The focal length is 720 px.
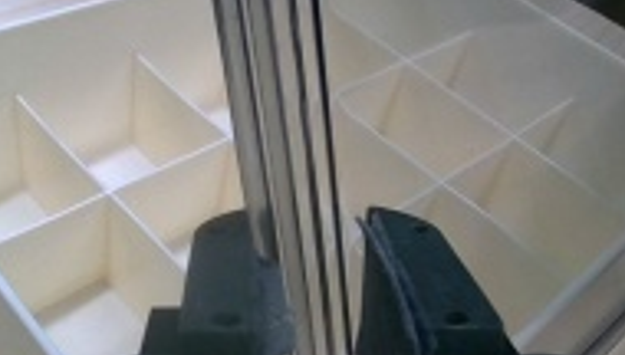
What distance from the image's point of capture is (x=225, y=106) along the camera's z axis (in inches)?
14.08

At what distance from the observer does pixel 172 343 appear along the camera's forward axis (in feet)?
0.262

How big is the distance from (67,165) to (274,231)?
0.189 metres

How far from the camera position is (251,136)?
0.275 ft

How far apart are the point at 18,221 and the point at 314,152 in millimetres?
229

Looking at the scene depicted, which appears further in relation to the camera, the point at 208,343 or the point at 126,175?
the point at 126,175

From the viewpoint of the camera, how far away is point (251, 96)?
0.269ft

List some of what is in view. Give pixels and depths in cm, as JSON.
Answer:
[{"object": "box", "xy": [37, 159], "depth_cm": 27.2}]

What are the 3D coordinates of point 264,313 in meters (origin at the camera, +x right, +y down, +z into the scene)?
(-0.006, 0.017, 0.087)

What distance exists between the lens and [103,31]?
0.937 ft

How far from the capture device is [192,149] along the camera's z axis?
297 millimetres

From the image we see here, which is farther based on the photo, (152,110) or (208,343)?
(152,110)

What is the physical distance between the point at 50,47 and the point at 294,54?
0.216m

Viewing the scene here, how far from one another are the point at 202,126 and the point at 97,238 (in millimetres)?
65

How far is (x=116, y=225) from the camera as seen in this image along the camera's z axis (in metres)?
0.246

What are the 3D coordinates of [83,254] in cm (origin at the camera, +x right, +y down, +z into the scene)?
(-8.3, 2.8, 25.1)

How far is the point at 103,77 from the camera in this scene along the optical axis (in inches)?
11.70
